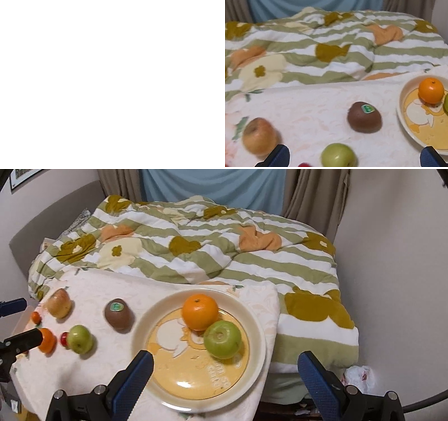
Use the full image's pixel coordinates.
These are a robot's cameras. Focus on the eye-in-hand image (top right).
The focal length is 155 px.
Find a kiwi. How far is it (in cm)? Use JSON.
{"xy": [364, 117], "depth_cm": 26.7}
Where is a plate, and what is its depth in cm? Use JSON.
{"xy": [445, 134], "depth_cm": 27.1}
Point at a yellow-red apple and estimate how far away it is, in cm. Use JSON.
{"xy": [259, 136], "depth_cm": 22.3}
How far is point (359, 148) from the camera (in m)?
0.270
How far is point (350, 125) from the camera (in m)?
0.298
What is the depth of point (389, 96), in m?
0.339
